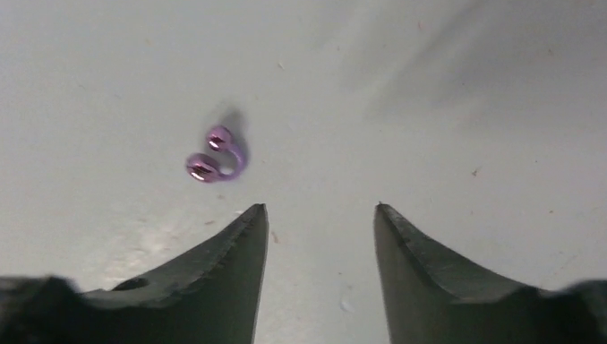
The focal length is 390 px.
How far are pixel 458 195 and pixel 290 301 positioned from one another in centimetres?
11.0

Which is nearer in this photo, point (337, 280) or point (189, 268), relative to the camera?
point (189, 268)

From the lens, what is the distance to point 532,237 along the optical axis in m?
0.18

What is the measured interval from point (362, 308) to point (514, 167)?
10.9 centimetres

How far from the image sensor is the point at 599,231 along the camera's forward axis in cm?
17.4

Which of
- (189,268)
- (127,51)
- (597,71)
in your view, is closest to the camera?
(189,268)

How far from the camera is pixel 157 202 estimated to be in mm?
219

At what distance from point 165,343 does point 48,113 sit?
8.11 inches

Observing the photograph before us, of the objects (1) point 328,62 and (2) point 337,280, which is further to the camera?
(2) point 337,280

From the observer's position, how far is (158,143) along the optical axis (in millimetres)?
207

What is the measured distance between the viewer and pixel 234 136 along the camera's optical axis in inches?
7.75

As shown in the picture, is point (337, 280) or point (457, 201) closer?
point (457, 201)

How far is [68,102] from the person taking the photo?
0.21m

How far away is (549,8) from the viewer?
0.15 meters

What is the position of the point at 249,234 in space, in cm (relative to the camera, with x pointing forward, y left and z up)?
(11.1, 1.5, -1.8)

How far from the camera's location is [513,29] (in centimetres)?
15.6

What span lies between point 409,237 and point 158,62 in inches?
5.99

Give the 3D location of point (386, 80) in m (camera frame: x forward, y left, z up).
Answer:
(0.173, -0.038, 0.042)

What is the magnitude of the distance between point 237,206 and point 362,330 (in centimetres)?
9.9

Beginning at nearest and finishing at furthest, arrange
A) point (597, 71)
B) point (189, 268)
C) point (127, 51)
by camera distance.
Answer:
point (189, 268) < point (597, 71) < point (127, 51)

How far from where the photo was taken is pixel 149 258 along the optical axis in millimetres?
232

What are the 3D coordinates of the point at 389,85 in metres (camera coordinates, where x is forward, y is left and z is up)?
(0.173, -0.039, 0.039)
